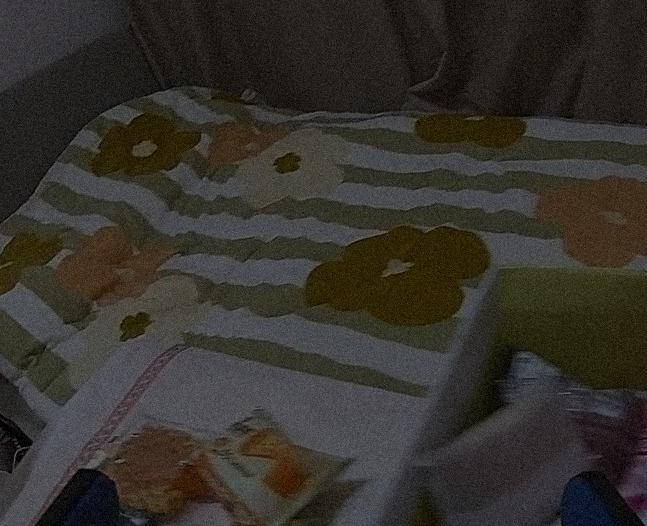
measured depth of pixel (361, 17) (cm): 139
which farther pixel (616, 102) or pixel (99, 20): pixel (99, 20)
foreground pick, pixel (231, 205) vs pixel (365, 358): pixel (365, 358)
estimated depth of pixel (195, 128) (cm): 147
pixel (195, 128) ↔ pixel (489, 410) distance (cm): 133
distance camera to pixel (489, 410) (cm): 33
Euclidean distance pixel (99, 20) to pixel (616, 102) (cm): 161
